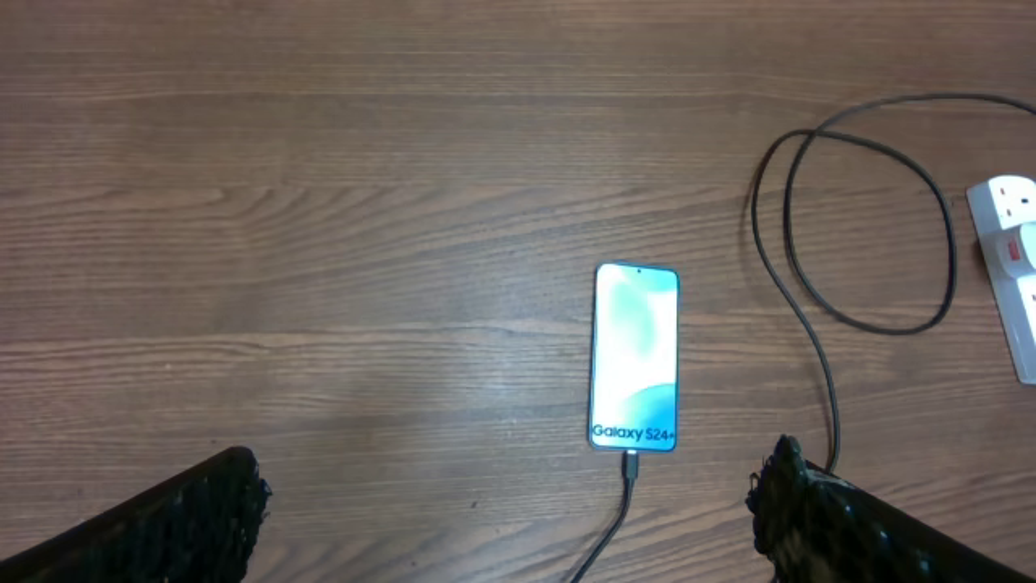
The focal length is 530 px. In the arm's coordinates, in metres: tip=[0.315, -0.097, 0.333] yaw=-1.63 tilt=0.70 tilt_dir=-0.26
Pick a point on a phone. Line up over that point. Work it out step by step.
Phone: pixel (635, 378)
Spot straight below the gripper: (447, 428)
Offset right in the picture ≈ 0.157 m
Offset up in the picture ≈ 0.042 m
Picture right, in the arm's axes = (cos(yaw), sin(yaw)) = (cos(-1.63), sin(-1.63)) = (-0.059, -0.998)
Picture up, in the arm's axes = (-sin(yaw), cos(yaw)) = (0.998, -0.059)
Move = offset right × picture right + offset up × picture up = 0.157 × (-0.059, -0.998) + 0.042 × (0.998, -0.059) = (0.033, -0.159) m
Goal = tip + move = (0.315, -0.097) + (0.033, -0.159) = (0.348, -0.256) m
Length of the move = √(0.033² + (-0.159)²) = 0.162 m
Lined up before moving (within 0.02 m)? 0.162 ≥ 0.02, so no
